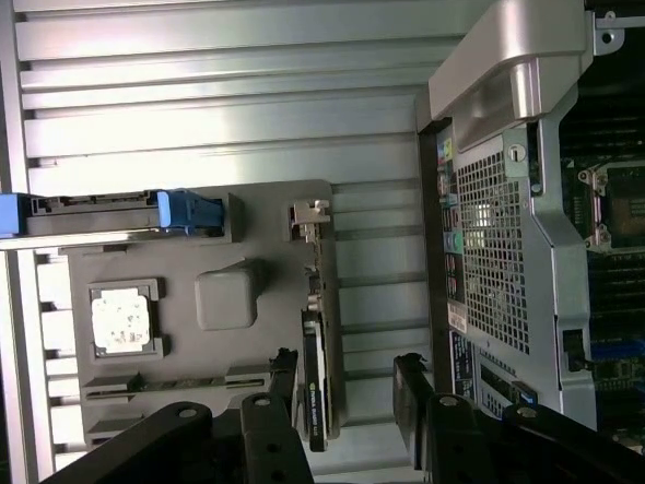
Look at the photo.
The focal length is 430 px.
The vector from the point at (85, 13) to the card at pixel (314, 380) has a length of 347 mm.
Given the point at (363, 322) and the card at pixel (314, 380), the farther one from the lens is the point at (363, 322).
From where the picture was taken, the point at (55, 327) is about 358 mm away.
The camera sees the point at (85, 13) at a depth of 353 mm.
